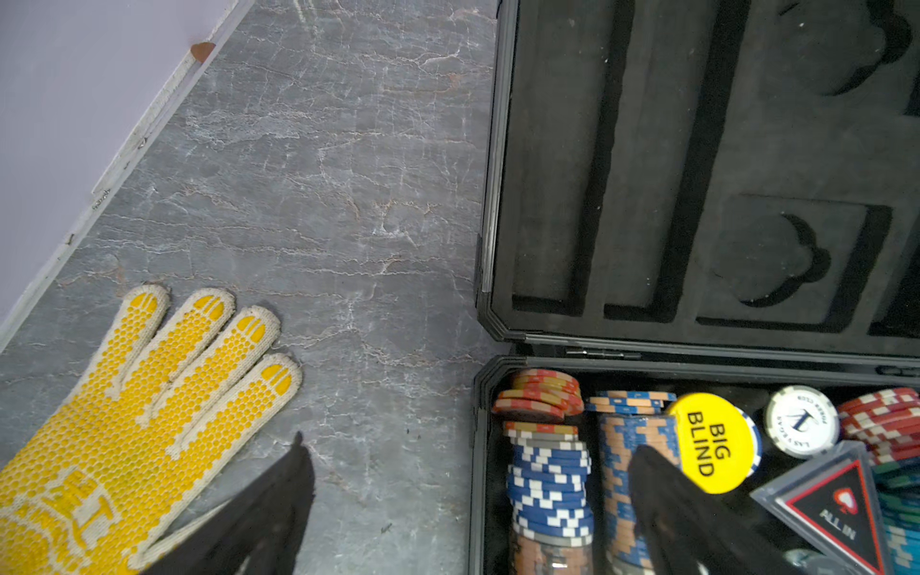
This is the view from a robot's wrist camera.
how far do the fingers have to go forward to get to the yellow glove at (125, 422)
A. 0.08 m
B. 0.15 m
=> A
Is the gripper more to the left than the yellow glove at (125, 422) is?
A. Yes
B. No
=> B
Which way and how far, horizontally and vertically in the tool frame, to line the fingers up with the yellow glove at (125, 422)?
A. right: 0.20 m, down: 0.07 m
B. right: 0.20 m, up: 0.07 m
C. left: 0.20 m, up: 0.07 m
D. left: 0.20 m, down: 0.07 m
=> D
